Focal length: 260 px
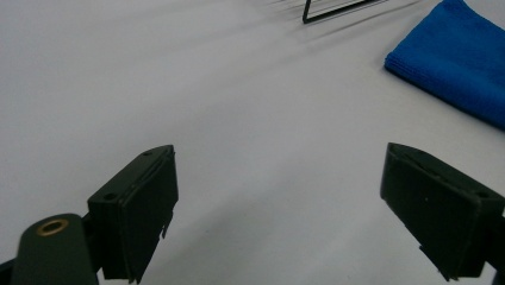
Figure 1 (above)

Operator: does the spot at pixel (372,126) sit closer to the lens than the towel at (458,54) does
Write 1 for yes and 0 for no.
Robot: 1
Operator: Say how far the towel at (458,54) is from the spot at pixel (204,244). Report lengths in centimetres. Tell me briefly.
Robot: Close to 27.5 cm.
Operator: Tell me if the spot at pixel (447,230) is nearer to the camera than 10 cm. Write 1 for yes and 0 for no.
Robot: 1
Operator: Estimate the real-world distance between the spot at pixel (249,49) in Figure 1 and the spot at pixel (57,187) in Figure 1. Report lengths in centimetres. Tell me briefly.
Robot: Best guess: 17.4 cm.
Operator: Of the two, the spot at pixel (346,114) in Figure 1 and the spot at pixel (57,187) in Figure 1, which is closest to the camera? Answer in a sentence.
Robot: The spot at pixel (57,187) in Figure 1 is closest.
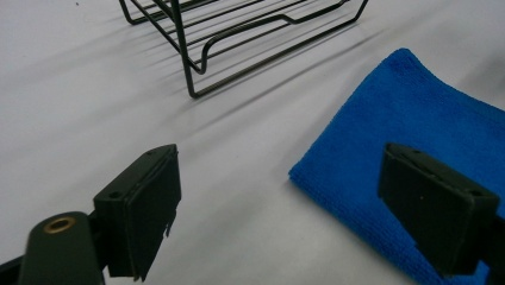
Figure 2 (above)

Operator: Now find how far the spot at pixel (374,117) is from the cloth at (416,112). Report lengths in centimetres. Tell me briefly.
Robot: Roughly 3.6 cm.
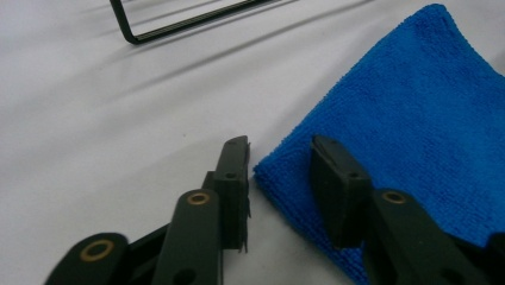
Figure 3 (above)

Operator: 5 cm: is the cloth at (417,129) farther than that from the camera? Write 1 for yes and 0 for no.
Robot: 1
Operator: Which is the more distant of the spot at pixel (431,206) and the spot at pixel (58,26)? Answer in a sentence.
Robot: The spot at pixel (58,26) is the more distant one.
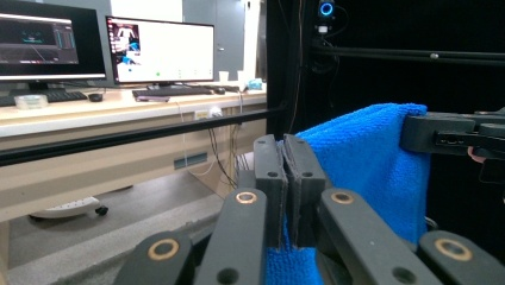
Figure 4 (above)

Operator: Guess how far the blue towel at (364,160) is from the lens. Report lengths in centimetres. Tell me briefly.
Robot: Somewhere near 16.9 cm.
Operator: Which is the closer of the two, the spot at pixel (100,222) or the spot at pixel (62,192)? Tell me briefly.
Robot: The spot at pixel (62,192), by the look of it.
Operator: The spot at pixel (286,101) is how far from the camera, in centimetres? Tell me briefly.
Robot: Close to 139.9 cm.
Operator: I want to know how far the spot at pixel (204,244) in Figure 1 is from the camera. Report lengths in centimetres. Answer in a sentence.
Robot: The spot at pixel (204,244) in Figure 1 sits about 12.6 cm away.
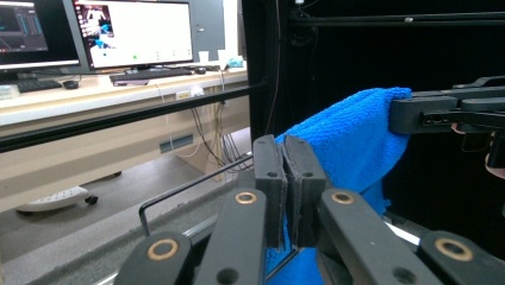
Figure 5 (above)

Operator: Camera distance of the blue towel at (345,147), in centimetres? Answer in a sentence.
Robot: I'd estimate 16.2 cm.
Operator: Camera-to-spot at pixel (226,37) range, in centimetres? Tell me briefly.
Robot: Estimated at 476.5 cm.
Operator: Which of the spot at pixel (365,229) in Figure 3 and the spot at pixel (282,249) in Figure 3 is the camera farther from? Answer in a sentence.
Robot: The spot at pixel (282,249) in Figure 3, it's more distant.
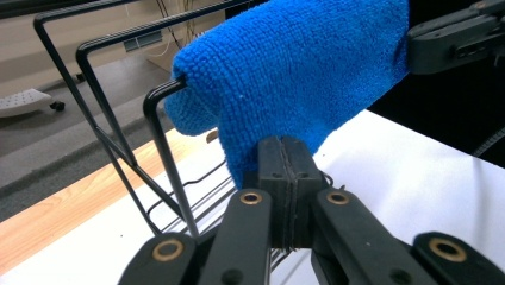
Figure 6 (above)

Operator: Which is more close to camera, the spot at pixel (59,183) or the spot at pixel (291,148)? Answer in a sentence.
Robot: I'd say the spot at pixel (291,148).
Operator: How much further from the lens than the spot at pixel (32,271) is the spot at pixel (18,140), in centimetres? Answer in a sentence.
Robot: The gap is 101.8 cm.
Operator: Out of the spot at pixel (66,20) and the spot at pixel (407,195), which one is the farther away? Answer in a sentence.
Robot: The spot at pixel (66,20) is the more distant one.
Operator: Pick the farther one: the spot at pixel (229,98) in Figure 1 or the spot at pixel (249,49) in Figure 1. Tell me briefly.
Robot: The spot at pixel (249,49) in Figure 1, by depth.
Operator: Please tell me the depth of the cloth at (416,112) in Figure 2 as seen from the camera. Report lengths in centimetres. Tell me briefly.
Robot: Estimated at 19.0 cm.
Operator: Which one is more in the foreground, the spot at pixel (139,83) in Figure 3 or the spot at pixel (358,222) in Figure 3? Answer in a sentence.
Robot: The spot at pixel (358,222) in Figure 3 is nearer.
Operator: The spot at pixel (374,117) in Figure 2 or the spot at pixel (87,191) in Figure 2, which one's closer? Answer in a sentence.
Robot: I'd say the spot at pixel (87,191) in Figure 2.
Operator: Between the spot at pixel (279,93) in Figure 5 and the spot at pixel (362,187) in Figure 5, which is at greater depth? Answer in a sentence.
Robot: The spot at pixel (279,93) in Figure 5 is further.
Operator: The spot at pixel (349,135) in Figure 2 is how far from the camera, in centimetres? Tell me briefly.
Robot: Somewhere near 17.1 cm.
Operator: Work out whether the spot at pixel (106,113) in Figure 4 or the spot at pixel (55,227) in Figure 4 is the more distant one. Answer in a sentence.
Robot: The more distant is the spot at pixel (55,227) in Figure 4.
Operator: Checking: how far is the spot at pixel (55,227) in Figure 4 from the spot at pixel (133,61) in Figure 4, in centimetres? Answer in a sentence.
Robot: My estimate is 105.4 cm.
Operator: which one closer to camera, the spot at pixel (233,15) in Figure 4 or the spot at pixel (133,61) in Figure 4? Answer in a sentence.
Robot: That would be the spot at pixel (133,61) in Figure 4.
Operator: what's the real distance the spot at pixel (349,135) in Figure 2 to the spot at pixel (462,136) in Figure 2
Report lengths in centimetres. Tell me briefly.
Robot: 8.7 cm or so.
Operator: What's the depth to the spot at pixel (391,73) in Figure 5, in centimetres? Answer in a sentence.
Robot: The depth is 111.0 cm.
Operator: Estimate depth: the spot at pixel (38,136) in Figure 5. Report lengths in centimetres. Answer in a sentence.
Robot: Its depth is about 77.2 cm.
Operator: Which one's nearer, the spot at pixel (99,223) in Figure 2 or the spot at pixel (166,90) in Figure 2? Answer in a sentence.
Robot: Pretty sure it's the spot at pixel (99,223) in Figure 2.
